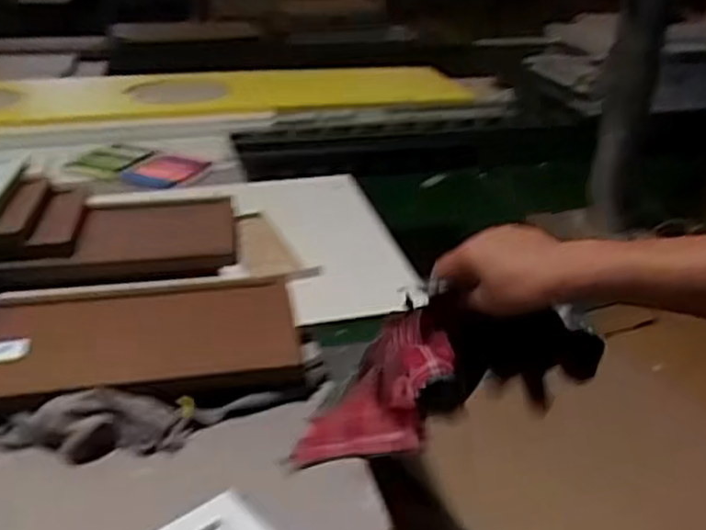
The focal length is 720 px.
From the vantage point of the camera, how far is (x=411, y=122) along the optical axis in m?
2.899

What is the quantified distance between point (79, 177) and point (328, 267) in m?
0.587

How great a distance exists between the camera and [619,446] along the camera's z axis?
7.369 ft

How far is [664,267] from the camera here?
1.594 ft

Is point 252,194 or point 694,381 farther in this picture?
point 694,381

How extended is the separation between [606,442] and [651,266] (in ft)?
6.316

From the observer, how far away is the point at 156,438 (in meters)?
0.844

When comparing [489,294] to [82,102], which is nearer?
[489,294]

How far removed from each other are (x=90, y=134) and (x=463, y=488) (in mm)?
1493

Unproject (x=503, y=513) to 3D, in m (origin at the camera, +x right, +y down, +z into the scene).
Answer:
(0.487, 0.807, 2.311)

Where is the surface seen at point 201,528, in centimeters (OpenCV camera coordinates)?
(-10.4, 18.3, 51.0)

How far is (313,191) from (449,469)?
1.188 metres

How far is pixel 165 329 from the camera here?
1010 mm

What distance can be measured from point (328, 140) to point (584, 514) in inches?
62.50

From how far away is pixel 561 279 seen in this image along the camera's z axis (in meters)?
0.527

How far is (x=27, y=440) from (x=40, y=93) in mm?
1032

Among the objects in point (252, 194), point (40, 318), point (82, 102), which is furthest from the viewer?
point (82, 102)

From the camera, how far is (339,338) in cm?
98.4

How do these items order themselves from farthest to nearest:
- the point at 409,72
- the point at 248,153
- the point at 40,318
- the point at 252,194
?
the point at 248,153 → the point at 409,72 → the point at 252,194 → the point at 40,318

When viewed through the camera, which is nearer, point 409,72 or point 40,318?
point 40,318

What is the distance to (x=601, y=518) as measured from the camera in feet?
7.734

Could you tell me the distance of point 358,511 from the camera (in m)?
0.765

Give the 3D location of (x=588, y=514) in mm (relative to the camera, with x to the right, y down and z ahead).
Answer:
(785, 832, 2352)
